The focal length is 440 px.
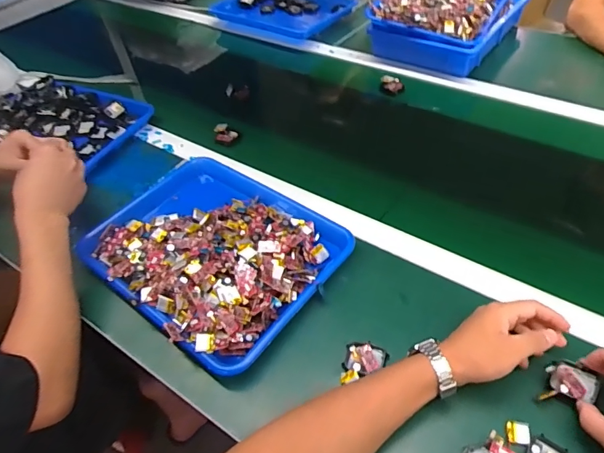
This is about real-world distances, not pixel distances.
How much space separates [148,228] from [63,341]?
18.5 cm

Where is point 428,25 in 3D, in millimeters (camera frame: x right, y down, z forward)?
(250, -395, 844)

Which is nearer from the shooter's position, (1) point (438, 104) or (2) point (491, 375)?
(2) point (491, 375)

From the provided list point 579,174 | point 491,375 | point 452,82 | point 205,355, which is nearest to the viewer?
point 491,375

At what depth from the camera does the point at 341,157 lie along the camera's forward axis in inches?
62.81

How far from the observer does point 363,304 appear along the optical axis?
1.795 ft

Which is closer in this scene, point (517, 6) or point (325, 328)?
point (325, 328)

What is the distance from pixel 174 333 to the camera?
49.7 centimetres

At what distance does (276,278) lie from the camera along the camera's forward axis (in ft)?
1.785

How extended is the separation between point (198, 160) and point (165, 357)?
0.322 m

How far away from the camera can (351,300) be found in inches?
21.63

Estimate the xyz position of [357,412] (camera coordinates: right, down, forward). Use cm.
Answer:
(5.2, 17.2, 40.1)

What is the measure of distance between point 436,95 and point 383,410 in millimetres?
644

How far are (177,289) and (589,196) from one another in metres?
1.146

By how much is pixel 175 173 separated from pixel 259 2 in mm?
669

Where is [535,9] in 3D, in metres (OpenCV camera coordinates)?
(1.215, -1.127, 2.203)

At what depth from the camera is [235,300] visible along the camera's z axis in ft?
1.691

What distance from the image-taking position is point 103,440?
0.690 meters

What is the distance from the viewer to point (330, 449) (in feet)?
1.258

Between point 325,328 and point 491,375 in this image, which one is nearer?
point 491,375

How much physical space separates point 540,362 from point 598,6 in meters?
0.819

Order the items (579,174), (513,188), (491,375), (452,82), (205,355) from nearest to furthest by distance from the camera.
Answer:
(491,375)
(205,355)
(452,82)
(579,174)
(513,188)

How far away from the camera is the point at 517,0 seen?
0.948 m
